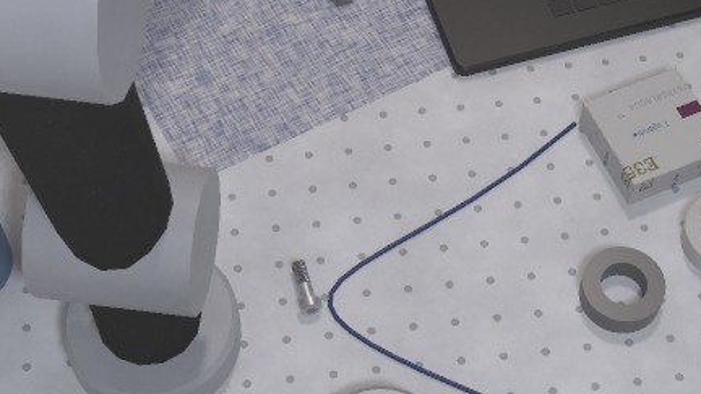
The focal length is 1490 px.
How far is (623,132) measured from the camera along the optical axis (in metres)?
1.054

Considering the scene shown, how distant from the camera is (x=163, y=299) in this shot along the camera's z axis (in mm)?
848

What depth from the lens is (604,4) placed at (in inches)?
44.53

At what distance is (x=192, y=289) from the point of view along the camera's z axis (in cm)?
84.9

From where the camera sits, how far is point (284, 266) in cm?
103.6

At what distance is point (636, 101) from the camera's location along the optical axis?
106.7 cm

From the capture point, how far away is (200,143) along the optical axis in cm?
108.6

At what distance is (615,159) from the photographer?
3.441 feet
